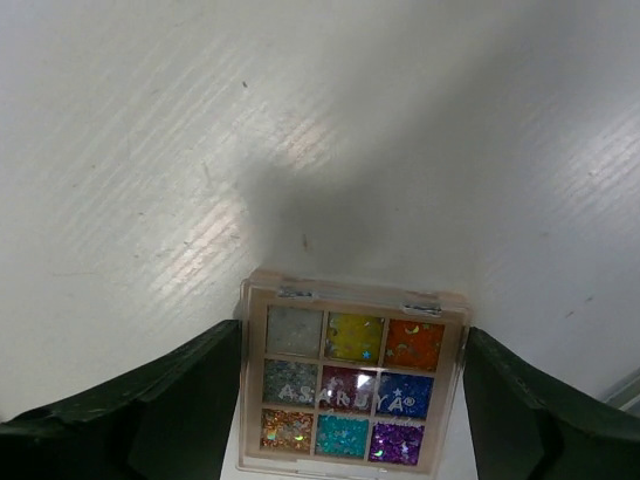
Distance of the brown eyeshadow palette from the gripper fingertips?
The brown eyeshadow palette lies roughly 1.1 centimetres from the fingertips.

